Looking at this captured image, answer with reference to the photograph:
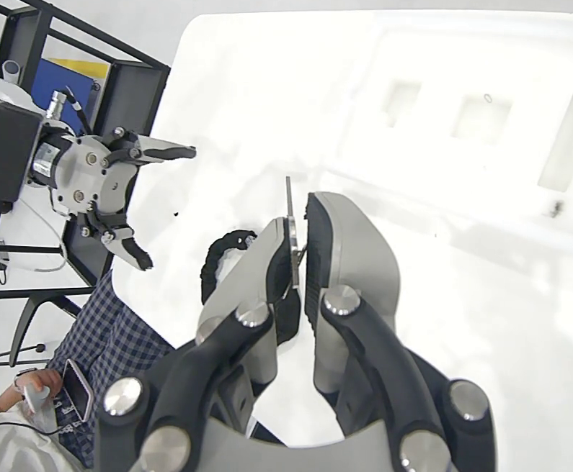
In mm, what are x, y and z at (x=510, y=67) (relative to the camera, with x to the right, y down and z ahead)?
(231, -174, 323)

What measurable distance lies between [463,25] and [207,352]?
434mm

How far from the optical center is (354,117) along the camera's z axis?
41.9 centimetres

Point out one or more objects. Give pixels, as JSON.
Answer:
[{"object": "key", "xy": [287, 194]}]

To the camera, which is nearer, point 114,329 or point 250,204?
point 250,204

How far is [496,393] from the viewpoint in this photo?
1.120 ft

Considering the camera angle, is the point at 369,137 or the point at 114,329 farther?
the point at 114,329

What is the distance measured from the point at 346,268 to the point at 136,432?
61 mm

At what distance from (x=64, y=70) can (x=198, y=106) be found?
5.858 feet

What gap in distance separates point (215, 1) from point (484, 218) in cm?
171.3

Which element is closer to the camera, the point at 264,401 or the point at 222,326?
the point at 222,326

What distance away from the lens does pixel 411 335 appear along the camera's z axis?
0.40m

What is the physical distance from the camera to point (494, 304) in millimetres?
347

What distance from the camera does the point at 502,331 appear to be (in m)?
0.34

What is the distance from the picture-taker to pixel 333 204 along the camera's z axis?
0.11m

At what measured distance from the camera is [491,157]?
33.2 centimetres

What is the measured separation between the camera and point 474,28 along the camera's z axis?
0.34 metres

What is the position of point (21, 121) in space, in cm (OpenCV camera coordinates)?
(-19.2, -8.3, 24.7)
